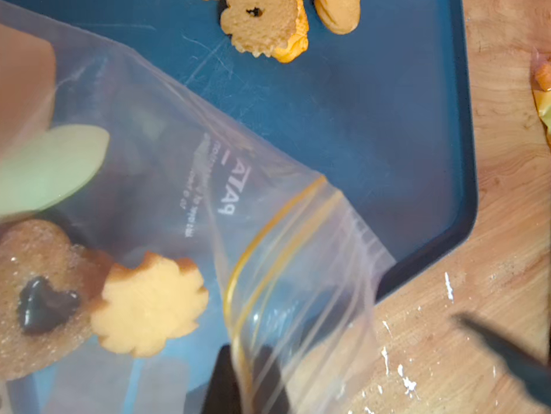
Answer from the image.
For pixel column 237, row 356 and pixel column 138, row 328, which is farther from the camera?
pixel column 138, row 328

depth of pixel column 520, row 325 relative to pixel column 424, row 399, how much more
approximately 0.128 meters

how far away is pixel column 14, row 233 from the camera in this shot
approximately 0.132 meters

Measure the straight-line distance from pixel column 414, row 175 to pixel column 138, row 328.
approximately 0.250 meters

